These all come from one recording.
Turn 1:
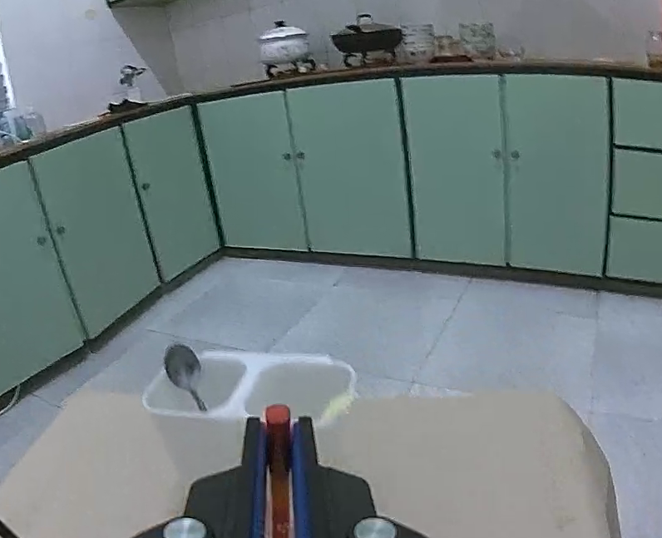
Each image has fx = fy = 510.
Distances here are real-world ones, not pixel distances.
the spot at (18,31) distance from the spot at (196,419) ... 226 cm.
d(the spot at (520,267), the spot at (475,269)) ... 18 cm.
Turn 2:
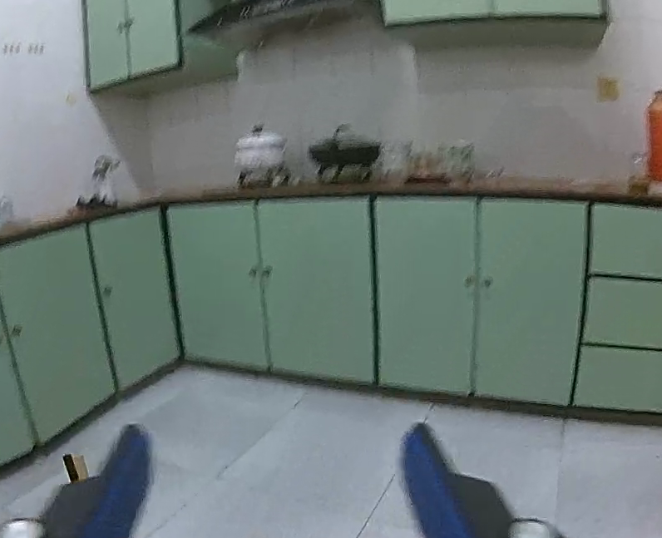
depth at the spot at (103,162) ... 226 cm.
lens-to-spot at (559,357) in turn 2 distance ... 157 cm.
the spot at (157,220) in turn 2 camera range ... 209 cm.
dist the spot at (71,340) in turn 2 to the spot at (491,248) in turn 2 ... 147 cm.
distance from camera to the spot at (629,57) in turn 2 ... 167 cm.
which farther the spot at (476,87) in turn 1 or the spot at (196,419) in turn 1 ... The spot at (476,87) in turn 1.
